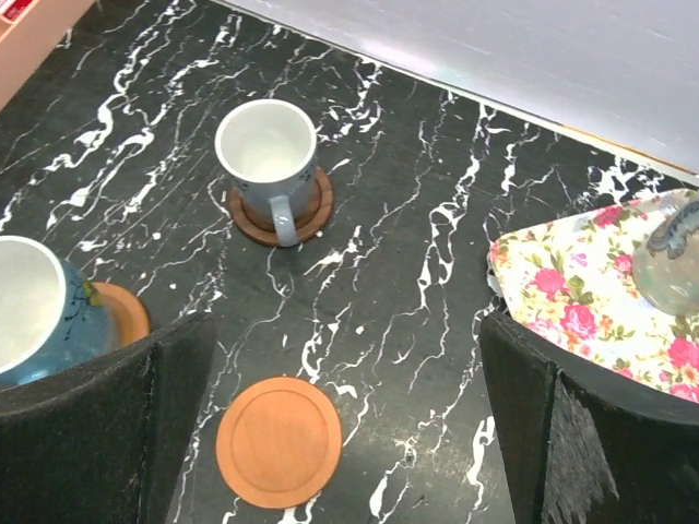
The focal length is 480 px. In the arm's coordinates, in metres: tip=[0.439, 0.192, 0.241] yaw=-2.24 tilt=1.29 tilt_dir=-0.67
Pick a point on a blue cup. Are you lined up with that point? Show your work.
Blue cup: pixel (10, 319)
Going straight down, the gripper lands at: (349, 410)
Offset right in the picture ≈ -0.204 m
Offset up in the picture ≈ 0.042 m
Picture right, in the arm's axes = (cos(yaw), sin(yaw)) = (cos(-2.24), sin(-2.24)) = (-0.620, -0.784)
Picture up, in the arm's axes = (-sin(yaw), cos(yaw)) = (0.784, -0.620)
Move = offset right × picture right + offset up × picture up = -0.204 × (-0.620, -0.784) + 0.042 × (0.784, -0.620) = (0.159, 0.134) m
Target = tip + move = (0.439, 0.192) + (0.159, 0.134) = (0.598, 0.326) m
Length of the move = √(0.159² + 0.134²) = 0.208 m
Lined up (within 0.02 m)? 0.208 ≥ 0.02, so no
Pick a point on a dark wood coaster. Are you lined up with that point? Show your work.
Dark wood coaster: pixel (255, 226)
Going straight down, the gripper lands at: (349, 410)
Offset right in the picture ≈ -0.080 m
Offset up in the picture ≈ 0.148 m
Picture right, in the arm's axes = (cos(yaw), sin(yaw)) = (cos(-2.24), sin(-2.24)) = (-0.620, -0.784)
Picture up, in the arm's axes = (-sin(yaw), cos(yaw)) = (0.784, -0.620)
Move = offset right × picture right + offset up × picture up = -0.080 × (-0.620, -0.784) + 0.148 × (0.784, -0.620) = (0.166, -0.029) m
Target = tip + move = (0.439, 0.192) + (0.166, -0.029) = (0.605, 0.163) m
Length of the move = √(0.166² + (-0.029)²) = 0.169 m
Lined up (within 0.02 m)? 0.169 ≥ 0.02, so no
